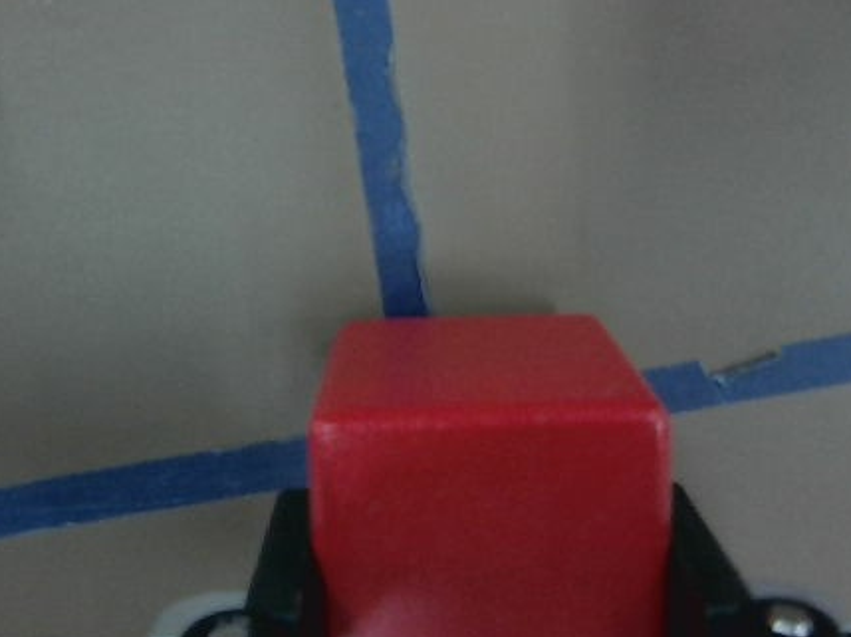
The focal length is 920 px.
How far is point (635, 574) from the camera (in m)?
0.128
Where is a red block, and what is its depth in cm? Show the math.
Location: (490, 451)
Edge pixels: (312, 497), (669, 497)
Apparent size = 669 − 312 = 357 px
Real size ≈ 4.9 cm
Distance = focal length × real size ÷ apparent size = 920 × 4.9 ÷ 357 = 12.6 cm
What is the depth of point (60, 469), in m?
0.174
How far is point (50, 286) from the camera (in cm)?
17.1
